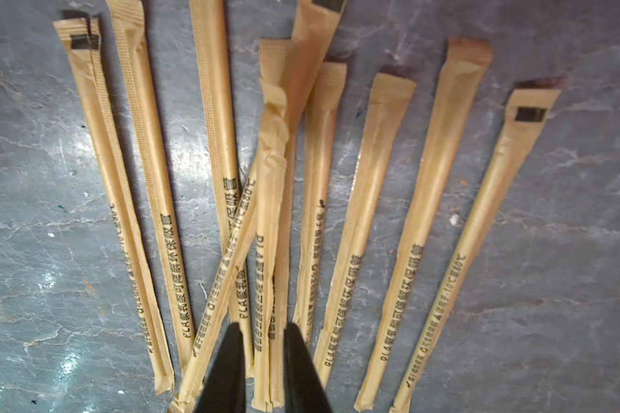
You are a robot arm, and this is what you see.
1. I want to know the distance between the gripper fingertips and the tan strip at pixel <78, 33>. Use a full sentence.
The distance from the fingertips to the tan strip at pixel <78, 33> is 4.7 in.
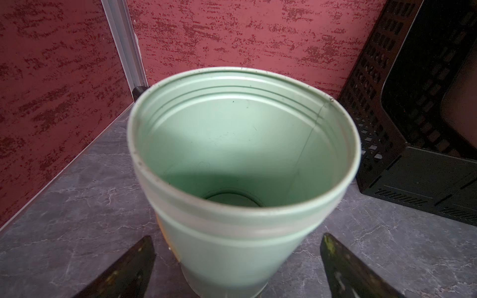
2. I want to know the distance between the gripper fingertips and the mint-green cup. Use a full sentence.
The distance from the fingertips to the mint-green cup is 3.2 in.
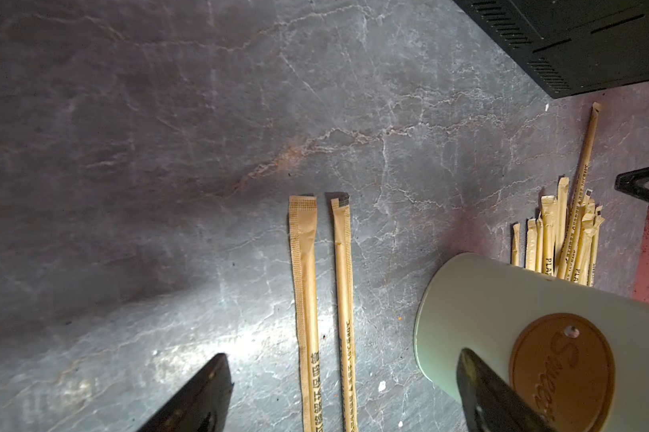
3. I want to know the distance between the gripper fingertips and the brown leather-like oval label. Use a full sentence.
The distance from the fingertips to the brown leather-like oval label is 4.5 in.
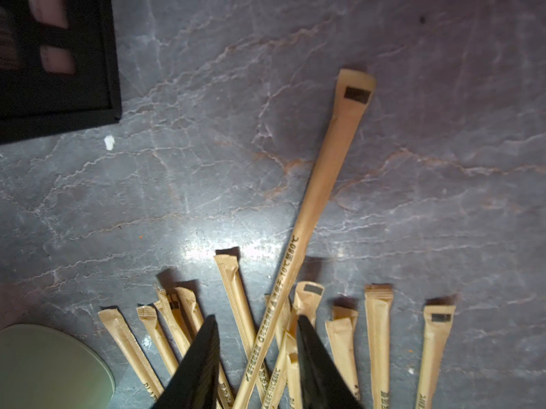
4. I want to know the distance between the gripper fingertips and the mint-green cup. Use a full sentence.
The distance from the fingertips to the mint-green cup is 7.1 in.
